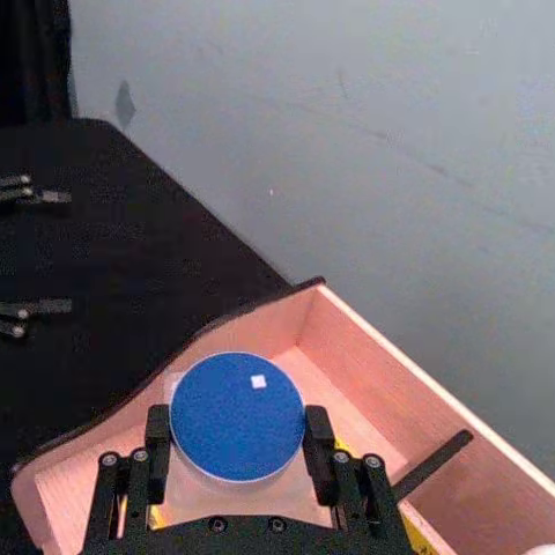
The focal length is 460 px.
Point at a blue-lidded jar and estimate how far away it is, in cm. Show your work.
Pixel: (237, 399)
Opposite edges: (191, 370), (285, 464)
Span in pixels = √((285 − 191)² + (464 − 370)²) = 133 px
Real span ≈ 4.4 cm
Depth = focal length × real span / span in pixels = 460 × 4.4 / 133 = 15.2 cm
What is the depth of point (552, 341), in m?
0.284
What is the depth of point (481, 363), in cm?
32.9
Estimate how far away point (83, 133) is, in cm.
69.6
